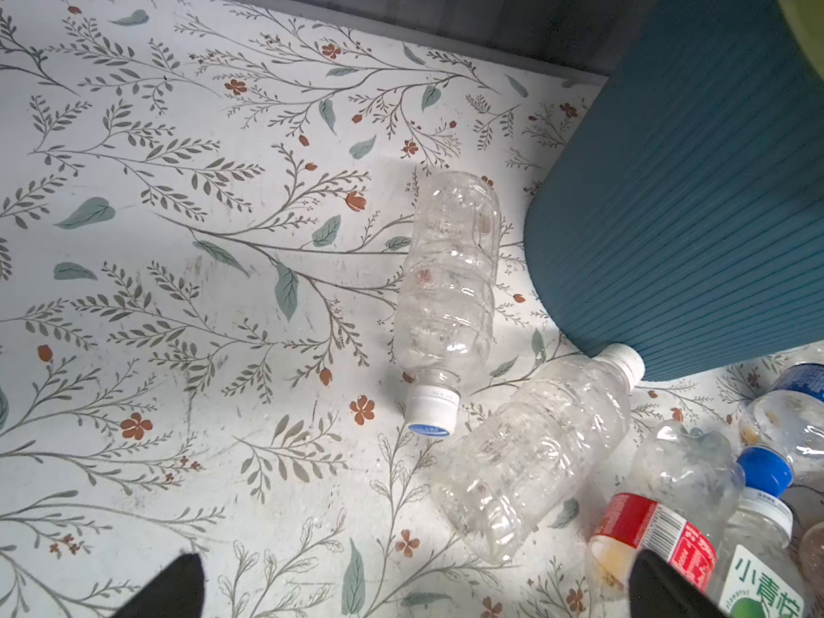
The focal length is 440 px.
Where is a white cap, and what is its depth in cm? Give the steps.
Location: (429, 403)
Endpoints: (406, 407), (457, 414)
Size in pixels = √((457 - 406)² + (414 - 407)²) = 51 px
Actual size ≈ 3.0 cm
Depth = focal length × actual size / size in pixels = 440 × 3.0 / 51 = 25.9 cm
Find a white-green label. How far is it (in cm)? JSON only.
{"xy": [760, 599], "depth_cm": 26.6}
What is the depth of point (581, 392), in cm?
26.4
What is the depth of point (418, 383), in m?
0.262
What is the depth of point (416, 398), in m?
0.254
